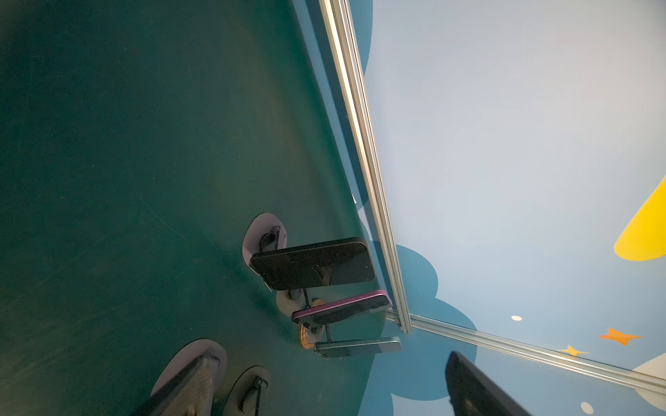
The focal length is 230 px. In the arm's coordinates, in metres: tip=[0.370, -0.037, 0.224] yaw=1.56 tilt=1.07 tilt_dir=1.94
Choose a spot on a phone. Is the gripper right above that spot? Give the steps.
Phone: pixel (329, 263)
Spot straight below the gripper: (112, 277)
Offset right in the picture: about 0.154 m
Offset up in the picture: about -0.009 m (measured in the arm's xy plane; from this camera angle, the point appears above the landing spot)
Picture right, in the arm's axes = (cos(yaw), sin(yaw)) = (cos(1.56), sin(1.56)) = (0.011, 1.000)
Picture up, in the arm's axes = (-sin(yaw), cos(yaw)) = (-1.000, 0.011)
Move = offset right * picture right + offset up * picture up = 0.154 * (0.011, 1.000) + (-0.009) * (-1.000, 0.011) = (0.011, 0.154) m
New position = tip + move = (0.370, -0.037) + (0.011, 0.154) = (0.381, 0.117) m
Length of the move = sqrt(0.011^2 + 0.154^2) = 0.154 m
Lined up (within 0.02 m)? 0.154 >= 0.02, so no
